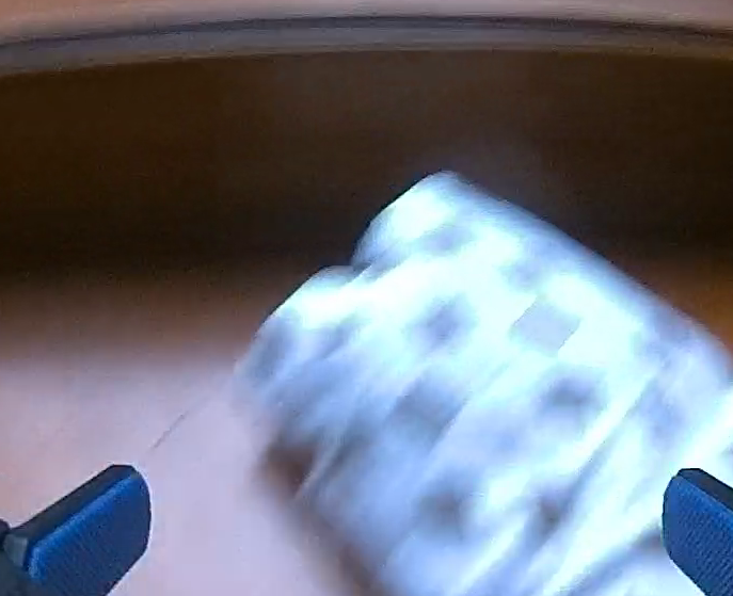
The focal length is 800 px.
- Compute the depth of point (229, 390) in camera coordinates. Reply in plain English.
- Around 0.286 m.
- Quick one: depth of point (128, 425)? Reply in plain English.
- It's about 0.271 m away.
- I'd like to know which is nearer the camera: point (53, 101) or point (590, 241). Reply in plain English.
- It looks like point (53, 101) is nearer.
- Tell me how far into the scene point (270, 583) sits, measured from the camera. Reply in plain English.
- Around 0.239 m.
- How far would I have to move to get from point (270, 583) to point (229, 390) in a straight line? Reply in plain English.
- Straight line: 0.076 m.
